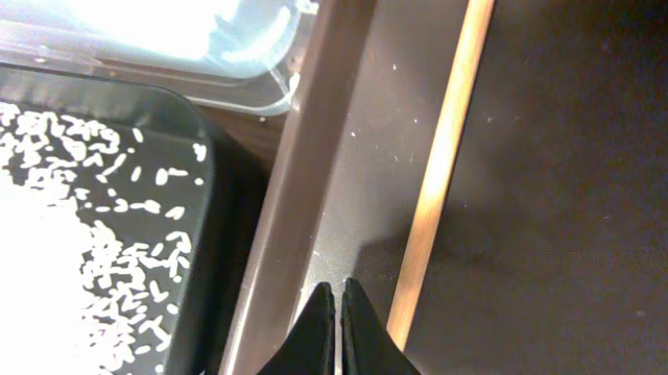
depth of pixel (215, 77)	128 millimetres
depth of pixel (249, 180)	113 millimetres
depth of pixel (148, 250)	139 millimetres
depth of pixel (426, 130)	112 millimetres
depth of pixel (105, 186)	149 millimetres
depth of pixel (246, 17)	113 millimetres
